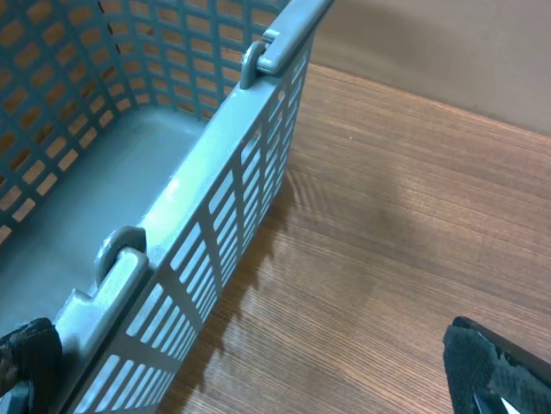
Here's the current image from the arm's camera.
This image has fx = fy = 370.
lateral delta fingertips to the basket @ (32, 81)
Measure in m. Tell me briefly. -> Looks like 0.21 metres left.
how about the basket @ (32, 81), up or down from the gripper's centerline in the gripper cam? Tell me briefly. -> Looks like up.
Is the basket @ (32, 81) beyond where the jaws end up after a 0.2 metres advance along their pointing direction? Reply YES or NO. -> YES
